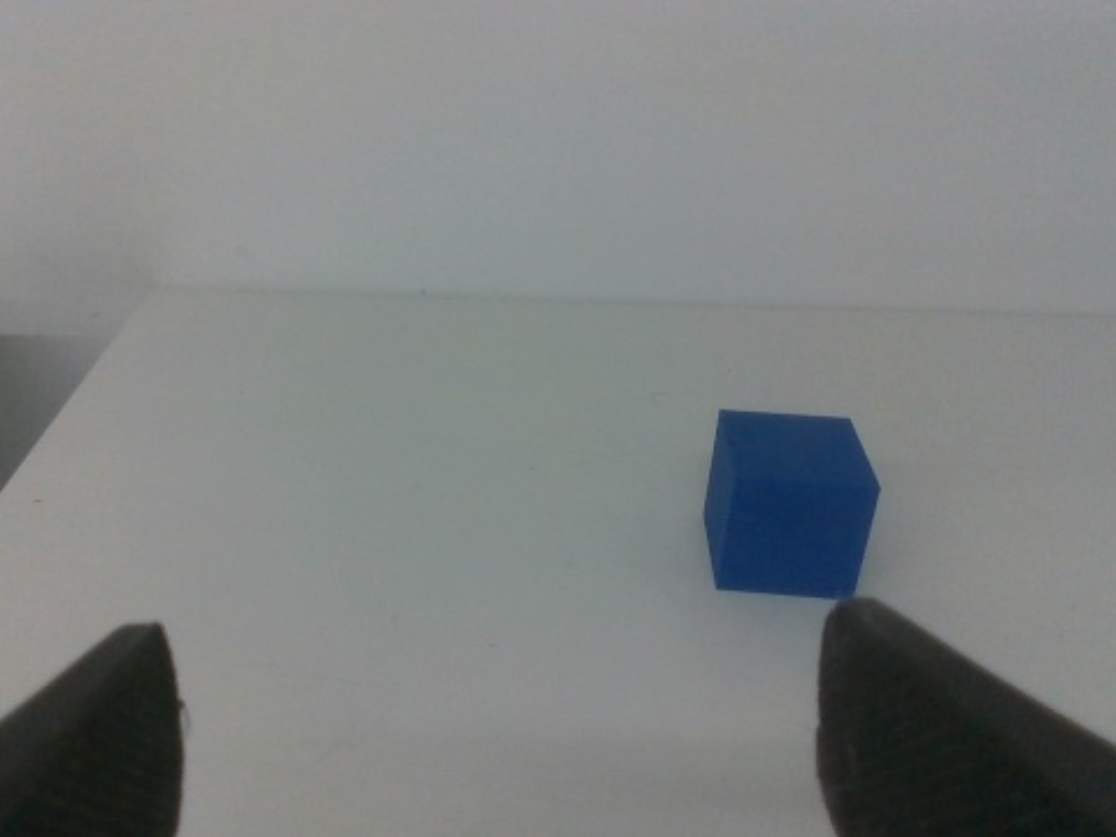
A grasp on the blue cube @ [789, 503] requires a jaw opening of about 0.062 m.
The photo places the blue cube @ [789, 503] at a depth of 0.367 m.
